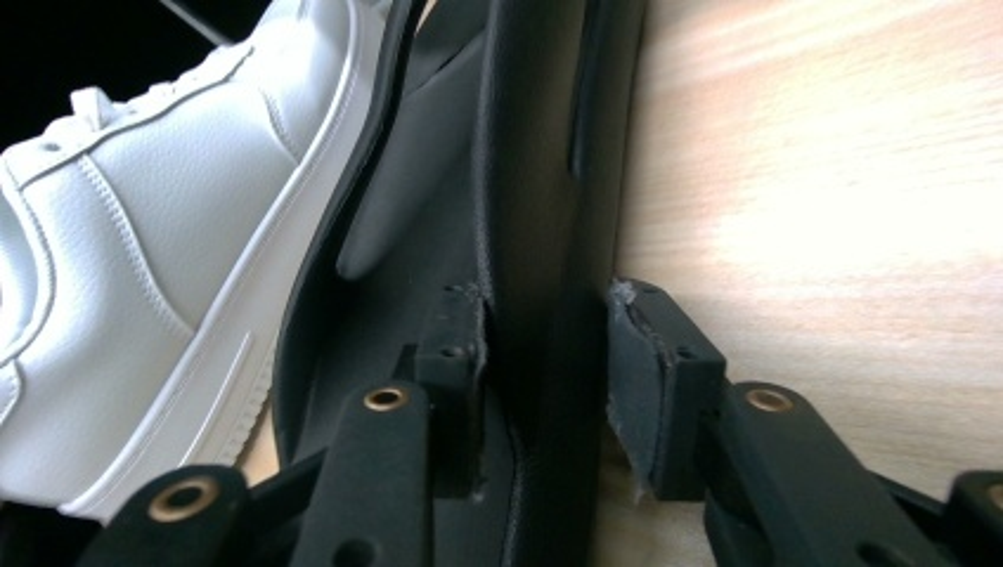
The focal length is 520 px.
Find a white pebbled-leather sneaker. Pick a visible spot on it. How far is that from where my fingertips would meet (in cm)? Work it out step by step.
Where the fingertips would meet: at (541, 312), depth ≈ 11.2 cm
White pebbled-leather sneaker: at (169, 187), depth ≈ 18.6 cm
Ahead = object depth − fingertip depth = 18.6 − 11.2 = 7.4 cm
Right of the fingertips ≈ -12.9 cm
Down from the fingertips ≈ -4.1 cm
Straight-line distance = √(ahead² + right² + down²) = √(7.4² + (-12.9)² + (-4.1)²) = 15.4 cm
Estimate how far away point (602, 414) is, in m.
0.088
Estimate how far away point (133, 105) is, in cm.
20.3
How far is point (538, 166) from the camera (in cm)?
8.9
